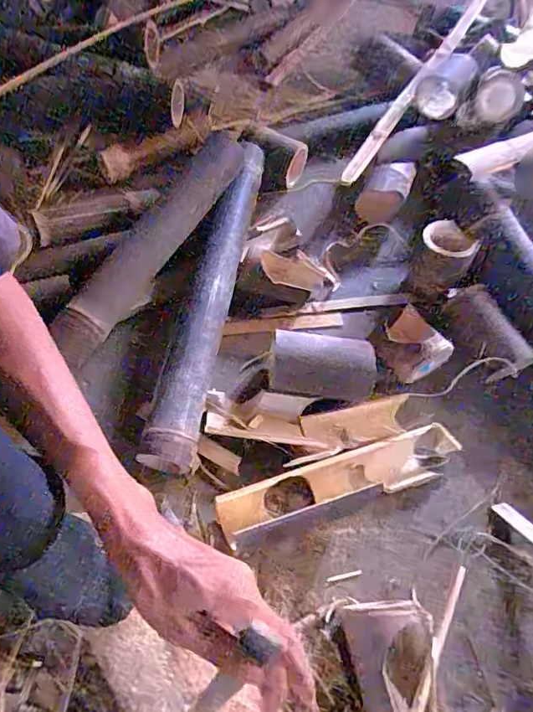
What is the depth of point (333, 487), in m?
0.57
